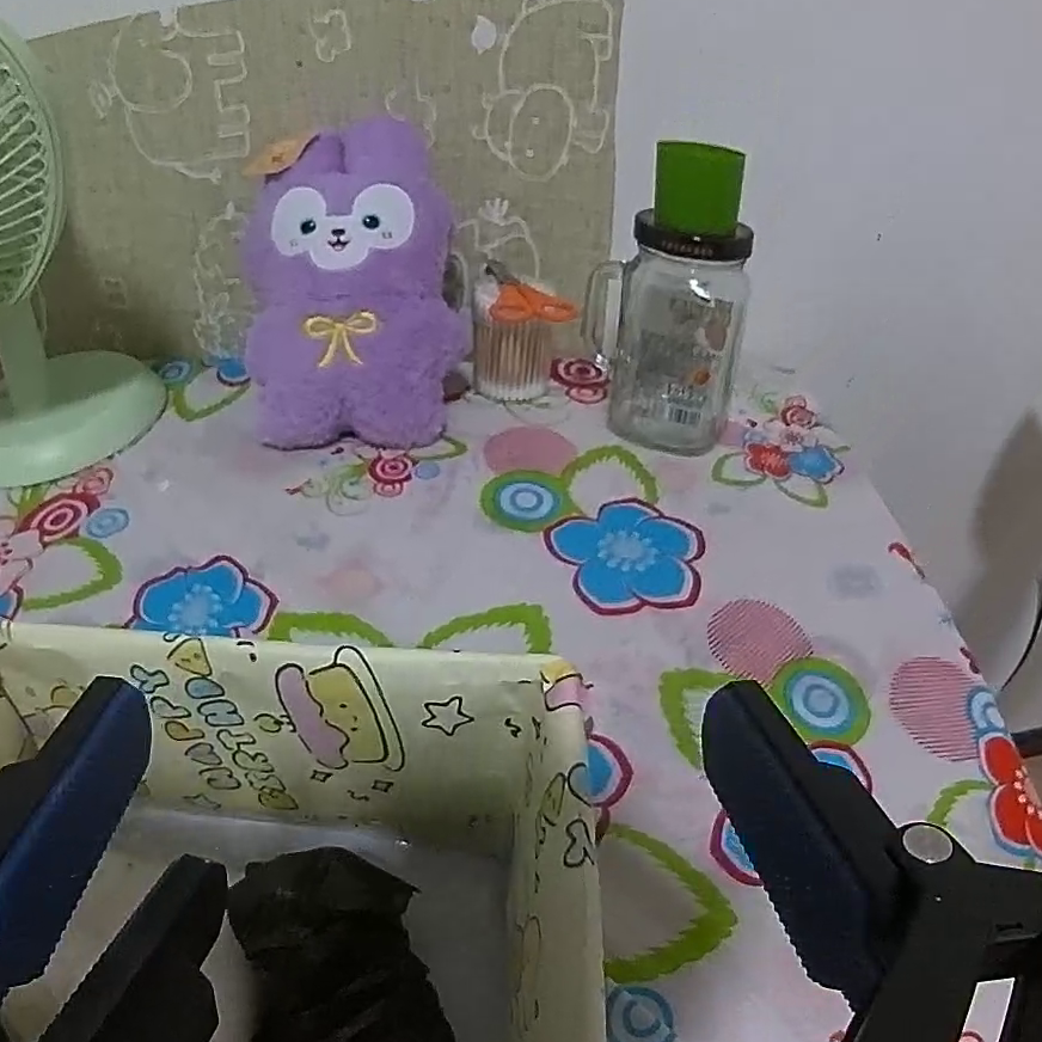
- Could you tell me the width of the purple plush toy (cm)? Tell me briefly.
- Something like 12.1 centimeters.
